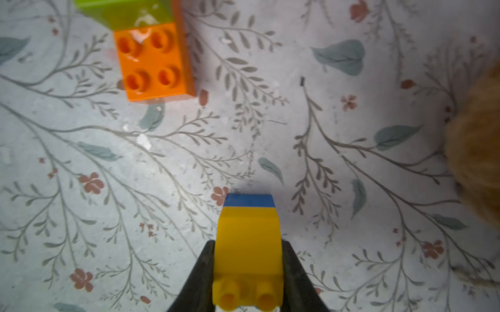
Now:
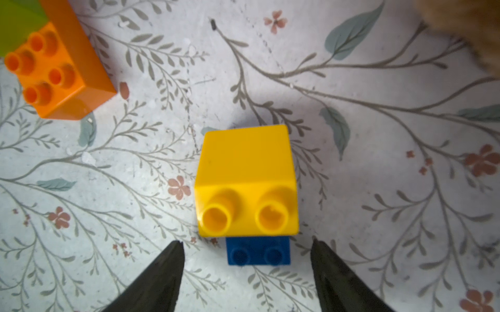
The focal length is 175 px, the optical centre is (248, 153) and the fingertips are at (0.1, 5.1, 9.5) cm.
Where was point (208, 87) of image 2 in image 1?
[278, 128]
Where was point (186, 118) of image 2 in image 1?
[250, 144]
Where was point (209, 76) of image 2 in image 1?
[282, 119]
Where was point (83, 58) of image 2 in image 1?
[185, 62]
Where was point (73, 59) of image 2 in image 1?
[182, 65]
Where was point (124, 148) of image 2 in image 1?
[183, 146]
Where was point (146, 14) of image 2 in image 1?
[249, 43]
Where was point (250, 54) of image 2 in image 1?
[320, 118]
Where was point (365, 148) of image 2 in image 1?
[370, 216]
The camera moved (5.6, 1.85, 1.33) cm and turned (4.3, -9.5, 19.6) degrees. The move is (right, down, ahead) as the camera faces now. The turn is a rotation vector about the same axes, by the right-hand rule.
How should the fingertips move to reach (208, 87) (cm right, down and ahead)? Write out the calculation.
In image 1: (278, 128)
Lens distortion: small
With the camera's turn undone = (278, 128) rotated by (-4.3, 9.5, -19.6) degrees = (300, 127)
Disparity in x = 300 - 208 = 92 px
Pixels from centre = 300 - 248 = 52 px
Depth = (focal length · move right - pixels from centre · move ahead) / disparity = (175 · 5.6 - 52 · 1.33) / 92 = (980 - 69.16) / 92 = 910.84 / 92 = 9.9 cm
Right of the camera ≈ -2.2 cm
Down from the camera ≈ -3.4 cm
From the fingertips = (right, down, depth) - fingertips = (-2.2, -3.4, 9.9) - (0.1, 5.1, 9.5) = (-2.3, -8.5, 0.4) cm
Is that point where the fingertips would close? no
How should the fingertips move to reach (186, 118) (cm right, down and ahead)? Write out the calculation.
In image 1: (250, 144)
Lens distortion: small
With the camera's turn undone = (250, 144) rotated by (-4.3, 9.5, -19.6) degrees = (278, 152)
Disparity in x = 278 - 186 = 92 px
Pixels from centre = 278 - 248 = 30 px
Depth = (focal length · move right - pixels from centre · move ahead) / disparity = (175 · 5.6 - 30 · 1.33) / 92 = (980 - 39.9) / 92 = 940.1 / 92 = 10.2 cm
Right of the camera = (x - centre x) · depth / focal length = (186 - 248) · 10.2 / 175 = -3.6 cm
Down from the camera = (y - centre y) · depth / focal length = (118 - 153) · 10.2 / 175 = -2.0 cm
From the fingertips = (right, down, depth) - fingertips = (-3.6, -2.0, 10.2) - (0.1, 5.1, 9.5) = (-3.7, -7.1, 0.7) cm
Is that point where the fingertips would close? no
